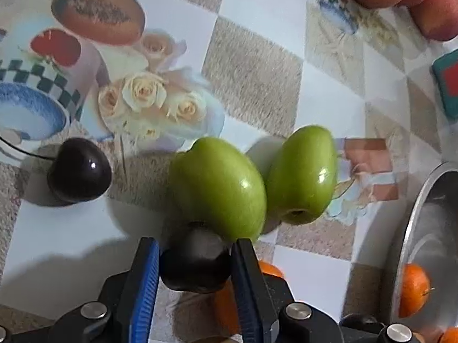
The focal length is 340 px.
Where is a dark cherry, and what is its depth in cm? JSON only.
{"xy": [80, 174], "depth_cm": 13.0}
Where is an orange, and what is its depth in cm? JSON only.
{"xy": [415, 280], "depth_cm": 18.0}
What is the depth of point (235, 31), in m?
0.194
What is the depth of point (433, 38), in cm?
32.0
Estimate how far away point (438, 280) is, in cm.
24.3
